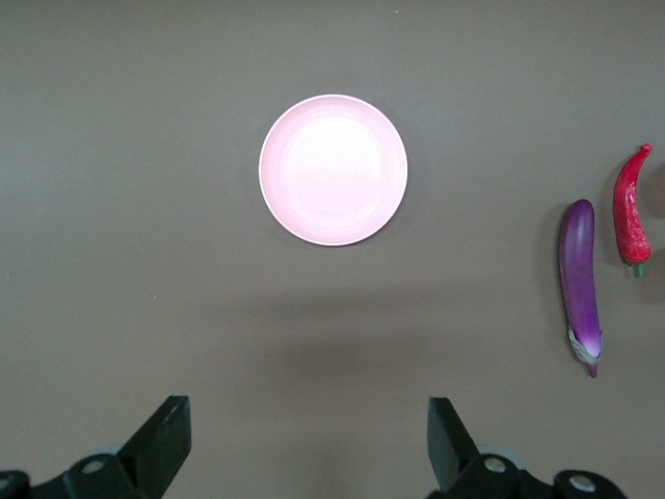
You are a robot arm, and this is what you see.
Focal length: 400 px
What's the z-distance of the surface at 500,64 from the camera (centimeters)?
52.4
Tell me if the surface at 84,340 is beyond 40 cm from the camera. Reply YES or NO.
YES.
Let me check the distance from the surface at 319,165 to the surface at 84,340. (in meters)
0.421
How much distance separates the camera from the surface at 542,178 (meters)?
0.544
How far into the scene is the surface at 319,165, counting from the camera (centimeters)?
54.2
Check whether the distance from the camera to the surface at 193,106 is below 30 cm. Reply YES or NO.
NO.
